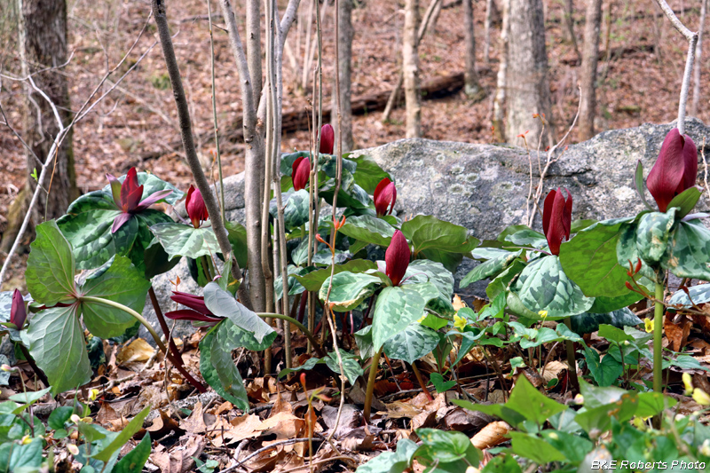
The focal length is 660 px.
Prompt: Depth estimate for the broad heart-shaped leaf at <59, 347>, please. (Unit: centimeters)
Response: Approx. 65.4 cm

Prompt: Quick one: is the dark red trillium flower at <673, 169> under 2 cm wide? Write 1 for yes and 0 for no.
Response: 0

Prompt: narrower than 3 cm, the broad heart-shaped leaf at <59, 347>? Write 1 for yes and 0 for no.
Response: 0

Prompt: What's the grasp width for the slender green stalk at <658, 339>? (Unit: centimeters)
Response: Approx. 0.7 cm

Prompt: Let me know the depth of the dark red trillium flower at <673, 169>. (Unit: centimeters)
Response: Approx. 52.4 cm

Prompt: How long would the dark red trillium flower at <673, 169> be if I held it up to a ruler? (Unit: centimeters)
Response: Approx. 6.2 cm

